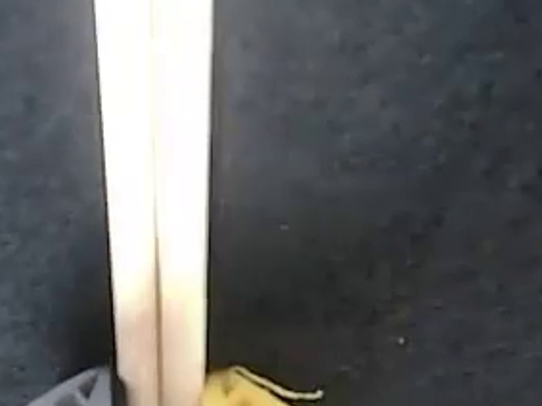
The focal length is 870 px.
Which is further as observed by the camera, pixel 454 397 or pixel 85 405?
pixel 454 397

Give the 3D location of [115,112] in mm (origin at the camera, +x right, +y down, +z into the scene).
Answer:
(-20, -12, 110)

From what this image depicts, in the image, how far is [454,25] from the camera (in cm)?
11.4

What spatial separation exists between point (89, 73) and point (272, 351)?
58 millimetres

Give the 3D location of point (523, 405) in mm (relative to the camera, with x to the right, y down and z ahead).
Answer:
(43, 35, 154)

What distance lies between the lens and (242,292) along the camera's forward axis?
134 mm

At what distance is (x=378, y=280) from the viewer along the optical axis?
13.6cm

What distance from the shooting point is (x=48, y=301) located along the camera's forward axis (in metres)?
0.127

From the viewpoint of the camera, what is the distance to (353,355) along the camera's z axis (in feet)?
0.473

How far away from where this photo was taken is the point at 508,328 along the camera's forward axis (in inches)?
5.67

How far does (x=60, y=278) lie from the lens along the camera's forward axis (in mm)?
125

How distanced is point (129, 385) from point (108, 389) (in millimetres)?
11

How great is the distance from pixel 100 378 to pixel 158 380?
1.1 centimetres

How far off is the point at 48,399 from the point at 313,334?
4.6 centimetres

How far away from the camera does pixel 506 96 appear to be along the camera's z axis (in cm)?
12.1

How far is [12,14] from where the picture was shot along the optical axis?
10.3 cm

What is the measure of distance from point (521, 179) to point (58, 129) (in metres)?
0.065

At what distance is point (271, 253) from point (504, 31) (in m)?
0.044

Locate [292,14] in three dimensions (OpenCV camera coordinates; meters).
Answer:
(0.002, -0.023, 0.111)
